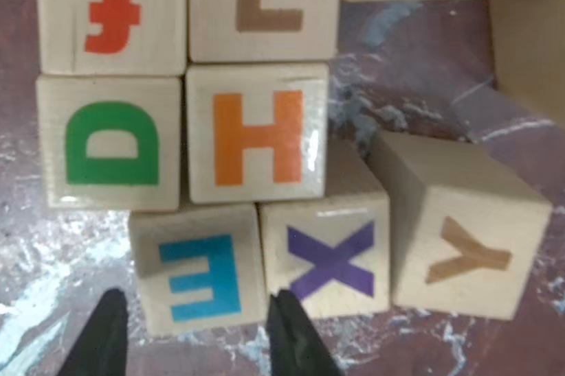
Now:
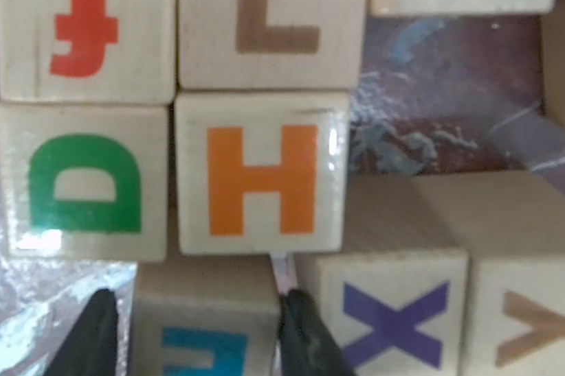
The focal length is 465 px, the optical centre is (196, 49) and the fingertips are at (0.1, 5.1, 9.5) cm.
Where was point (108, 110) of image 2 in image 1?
[131, 80]
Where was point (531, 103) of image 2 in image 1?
[485, 79]
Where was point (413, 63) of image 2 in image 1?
[384, 46]
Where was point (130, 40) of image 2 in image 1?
[150, 22]
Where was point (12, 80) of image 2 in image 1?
[53, 57]
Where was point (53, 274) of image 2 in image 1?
[75, 238]
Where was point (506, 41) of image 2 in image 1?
[462, 26]
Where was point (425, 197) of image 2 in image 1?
[395, 154]
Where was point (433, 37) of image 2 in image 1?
[400, 23]
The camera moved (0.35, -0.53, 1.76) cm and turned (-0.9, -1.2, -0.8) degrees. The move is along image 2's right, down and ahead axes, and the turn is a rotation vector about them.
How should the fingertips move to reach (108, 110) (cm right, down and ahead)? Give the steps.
In image 1: (131, 80)
Lens distortion: small
Corrected for the turn = (131, 80) rotated by (0.9, 1.2, 0.8) degrees = (141, 72)
Disparity in y = 72 - 110 = -38 px
Pixels from centre = 72 - 49 = 23 px
Depth = (focal length * move down - pixels from centre * move ahead) / disparity = (465 * (-0.53) - 23 * 1.76) / (-38) = (-246.45 - 40.48) / (-38) = -286.93 / (-38) = 7.6 cm
Right of the camera = (x - centre x) * depth / focal length = (108 - 196) * 7.6 / 465 = -1.4 cm
Down from the camera = (y - centre y) * depth / focal length = (110 - 49) * 7.6 / 465 = 1.0 cm
From the fingertips = (right, down, depth) - fingertips = (-1.4, 1.0, 7.6) - (0.1, 5.1, 9.5) = (-1.5, -4.1, -1.9) cm
If I closed now, would that point be between the fingertips? no
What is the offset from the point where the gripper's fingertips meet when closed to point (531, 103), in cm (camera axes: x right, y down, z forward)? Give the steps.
In image 1: (485, 79)
Lens distortion: small
Corrected for the turn = (485, 79) rotated by (0.9, 1.2, 0.8) degrees = (498, 76)
Disparity in x = 498 - 531 = -33 px
Pixels from centre = 498 - 196 = 302 px
Depth = (focal length * move right - pixels from centre * move ahead) / disparity = (465 * 0.35 - 302 * 1.76) / (-33) = (162.75 - 531.52) / (-33) = -368.77 / (-33) = 11.2 cm
Right of the camera = (x - centre x) * depth / focal length = (531 - 196) * 11.2 / 465 = 8.1 cm
Down from the camera = (y - centre y) * depth / focal length = (103 - 49) * 11.2 / 465 = 1.3 cm
From the fingertips = (right, down, depth) - fingertips = (8.1, 1.3, 11.2) - (0.1, 5.1, 9.5) = (8.0, -3.8, 1.7) cm
If I closed now, would that point be between the fingertips? no
